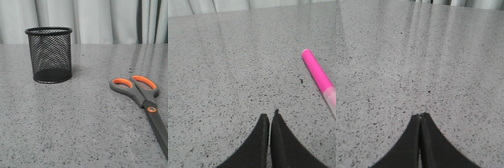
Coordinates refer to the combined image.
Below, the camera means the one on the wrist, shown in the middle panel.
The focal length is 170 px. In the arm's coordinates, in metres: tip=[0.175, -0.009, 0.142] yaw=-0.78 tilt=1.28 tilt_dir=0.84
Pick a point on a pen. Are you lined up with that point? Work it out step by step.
Pen: pixel (326, 84)
Going straight down, the gripper lands at: (276, 157)
Gap right in the picture: about 0.058 m
Gap up in the picture: about 0.076 m
Picture right, in the arm's axes = (cos(yaw), sin(yaw)) = (cos(-0.78), sin(-0.78)) = (0.711, -0.703)
Picture up, in the arm's axes = (-sin(yaw), cos(yaw)) = (0.703, 0.711)
Move = gap right * picture right + gap up * picture up = 0.058 * (0.711, -0.703) + 0.076 * (0.703, 0.711) = (0.095, 0.013) m
Target = tip + move = (0.175, -0.009) + (0.095, 0.013) = (0.270, 0.004) m
Length of the move = sqrt(0.095^2 + 0.013^2) = 0.096 m
Lined up (within 0.02 m)? 0.096 >= 0.02, so no
